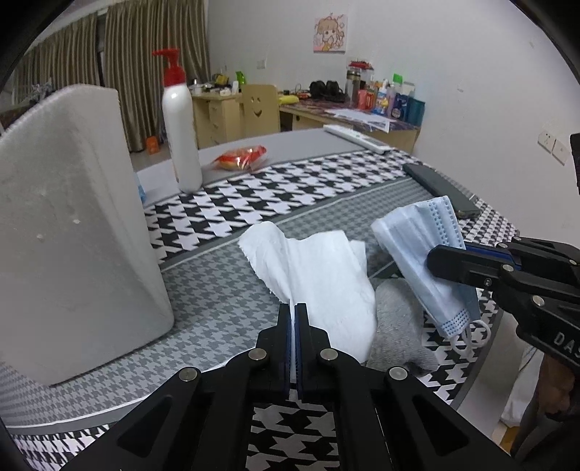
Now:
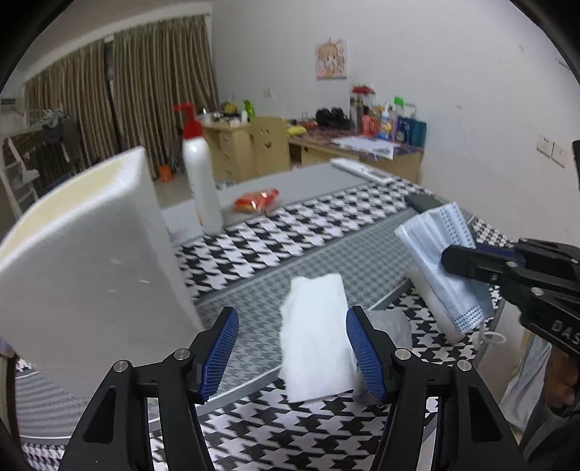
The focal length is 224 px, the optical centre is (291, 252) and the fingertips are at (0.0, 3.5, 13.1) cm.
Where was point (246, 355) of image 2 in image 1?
[216, 330]
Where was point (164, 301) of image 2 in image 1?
[102, 254]
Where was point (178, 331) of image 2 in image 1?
[125, 294]
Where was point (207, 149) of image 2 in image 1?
[189, 98]
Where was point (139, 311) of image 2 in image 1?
[74, 266]
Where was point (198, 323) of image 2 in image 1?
[158, 288]
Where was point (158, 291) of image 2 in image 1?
[94, 238]
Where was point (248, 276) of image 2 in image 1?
[225, 236]
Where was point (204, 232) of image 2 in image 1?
[180, 189]
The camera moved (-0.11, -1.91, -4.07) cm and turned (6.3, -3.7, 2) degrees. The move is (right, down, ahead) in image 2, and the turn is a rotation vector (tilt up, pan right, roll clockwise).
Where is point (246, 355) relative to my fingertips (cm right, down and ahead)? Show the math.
In image 1: (216, 330)
Lens distortion: small
Without the rotation = (216, 330) rotated by (-6.3, 3.7, -2) degrees = (232, 359)
Shift in x = 232 − 246 = -14 px
Pixels from centre = 232 − 291 = -59 px
Depth = (focal length × move right − pixels from centre × move ahead) ÷ shift = (224 × (-0.11) − (-59) × (-4.07)) ÷ (-14) = (-24.64 − 240.13) ÷ (-14) = -264.77 ÷ (-14) = 18.9 cm
Right of the camera ≈ -4.2 cm
Down from the camera ≈ 9.6 cm
From the fingertips = (right, down, depth) − fingertips = (-4.2, 9.6, 18.9) − (0.0, 3.5, 13.1) = (-4.2, 6.1, 5.8) cm
Would closing now pinch that exact spot? no
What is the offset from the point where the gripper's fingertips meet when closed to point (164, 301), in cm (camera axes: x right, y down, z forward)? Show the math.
In image 1: (102, 254)
Lens distortion: too large to triangulate
Estimated depth ≈ 12.1 cm
Right of the camera ≈ -8.0 cm
Down from the camera ≈ 3.1 cm
From the fingertips = (right, down, depth) − fingertips = (-8.0, 3.1, 12.1) − (0.0, 3.5, 13.1) = (-8.0, -0.4, -1.0) cm
Would closing now pinch that exact spot? no
